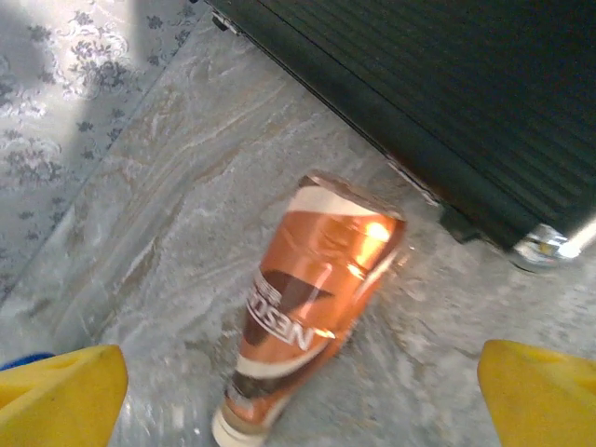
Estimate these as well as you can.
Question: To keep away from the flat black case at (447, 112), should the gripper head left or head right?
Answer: left

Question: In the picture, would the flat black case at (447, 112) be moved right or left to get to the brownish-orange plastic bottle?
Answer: left

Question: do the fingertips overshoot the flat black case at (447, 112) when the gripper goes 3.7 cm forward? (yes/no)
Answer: No

